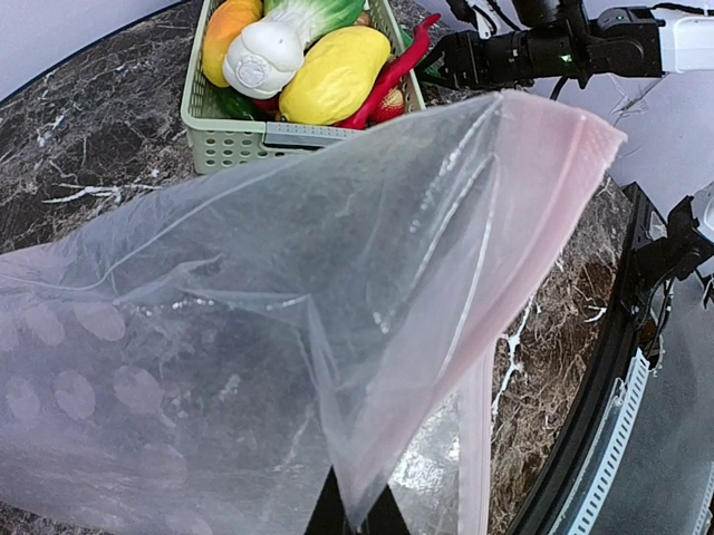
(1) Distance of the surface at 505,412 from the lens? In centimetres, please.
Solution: About 33.3 centimetres.
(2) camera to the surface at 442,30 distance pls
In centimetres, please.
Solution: About 54.3 centimetres.
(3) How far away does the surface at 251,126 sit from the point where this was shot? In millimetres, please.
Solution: About 261 millimetres.
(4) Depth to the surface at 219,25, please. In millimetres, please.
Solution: About 279 millimetres.
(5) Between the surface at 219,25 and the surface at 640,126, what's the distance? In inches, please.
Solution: About 26.6 inches.
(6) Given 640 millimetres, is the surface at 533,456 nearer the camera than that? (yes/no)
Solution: Yes.
